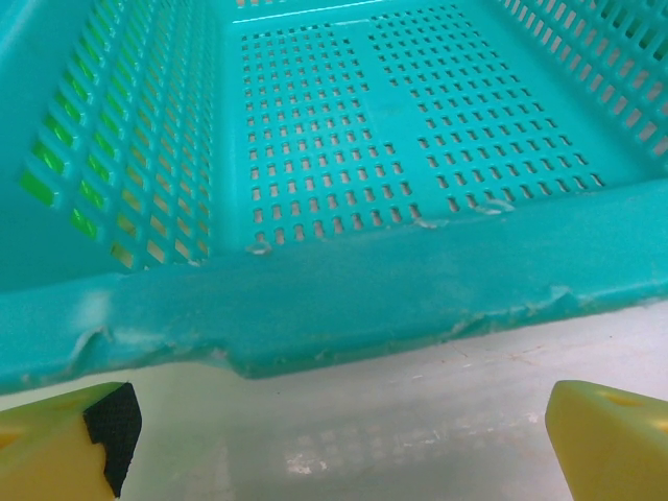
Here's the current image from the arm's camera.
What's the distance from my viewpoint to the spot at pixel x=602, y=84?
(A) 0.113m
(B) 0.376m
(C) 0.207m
C

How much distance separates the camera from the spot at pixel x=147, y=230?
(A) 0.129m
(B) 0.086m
A

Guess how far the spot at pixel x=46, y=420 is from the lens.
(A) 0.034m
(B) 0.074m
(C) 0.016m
B

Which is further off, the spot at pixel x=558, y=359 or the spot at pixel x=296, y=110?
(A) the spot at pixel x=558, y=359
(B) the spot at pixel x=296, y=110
B

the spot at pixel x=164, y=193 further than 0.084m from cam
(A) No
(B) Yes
B

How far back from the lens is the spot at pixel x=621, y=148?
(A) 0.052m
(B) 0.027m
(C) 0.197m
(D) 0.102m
C

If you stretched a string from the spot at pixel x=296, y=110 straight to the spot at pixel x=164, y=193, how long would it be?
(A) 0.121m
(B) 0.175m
A

